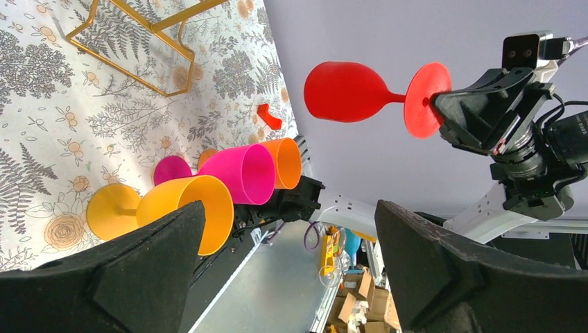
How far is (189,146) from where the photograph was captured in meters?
0.52

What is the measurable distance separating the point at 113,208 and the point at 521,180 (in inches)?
21.29

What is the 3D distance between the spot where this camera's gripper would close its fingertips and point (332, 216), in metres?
0.45

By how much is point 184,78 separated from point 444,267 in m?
0.53

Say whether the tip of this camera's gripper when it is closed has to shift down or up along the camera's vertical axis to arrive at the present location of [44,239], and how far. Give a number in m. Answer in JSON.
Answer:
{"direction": "down", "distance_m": 0.058}

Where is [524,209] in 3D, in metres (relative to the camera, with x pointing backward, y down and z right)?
(-0.413, 0.055, 0.321)

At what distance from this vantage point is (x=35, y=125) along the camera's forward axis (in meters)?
0.32

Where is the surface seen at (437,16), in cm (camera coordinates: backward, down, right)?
(-66.0, -34.1, 31.8)

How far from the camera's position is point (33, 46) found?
32.4cm

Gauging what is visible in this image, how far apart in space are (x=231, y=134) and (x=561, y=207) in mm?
544

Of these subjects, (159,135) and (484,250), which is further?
(159,135)

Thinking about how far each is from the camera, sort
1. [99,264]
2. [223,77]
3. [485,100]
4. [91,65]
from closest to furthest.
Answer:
[99,264]
[485,100]
[91,65]
[223,77]

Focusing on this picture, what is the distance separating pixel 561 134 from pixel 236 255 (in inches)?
21.38

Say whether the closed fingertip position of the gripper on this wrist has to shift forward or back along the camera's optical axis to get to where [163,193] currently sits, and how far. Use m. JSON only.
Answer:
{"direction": "forward", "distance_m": 0.148}

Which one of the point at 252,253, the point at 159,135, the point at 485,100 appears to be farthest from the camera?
the point at 252,253

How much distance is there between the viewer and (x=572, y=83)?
2.030ft

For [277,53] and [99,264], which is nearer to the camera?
[99,264]

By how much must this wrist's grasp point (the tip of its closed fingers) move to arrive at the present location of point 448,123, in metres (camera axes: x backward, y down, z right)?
(-0.172, -0.069, 0.168)

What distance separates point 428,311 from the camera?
0.09 m

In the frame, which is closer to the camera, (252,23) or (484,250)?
(484,250)

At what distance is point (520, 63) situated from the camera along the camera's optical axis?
35.4 cm

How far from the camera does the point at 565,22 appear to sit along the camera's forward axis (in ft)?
1.92

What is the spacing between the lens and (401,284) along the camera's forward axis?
0.369 feet

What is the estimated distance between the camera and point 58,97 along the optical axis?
0.34m

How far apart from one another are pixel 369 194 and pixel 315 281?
0.32m

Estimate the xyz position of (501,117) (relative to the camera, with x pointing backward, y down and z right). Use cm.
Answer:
(-32.3, -5.7, 22.6)

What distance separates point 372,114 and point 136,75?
1.120ft
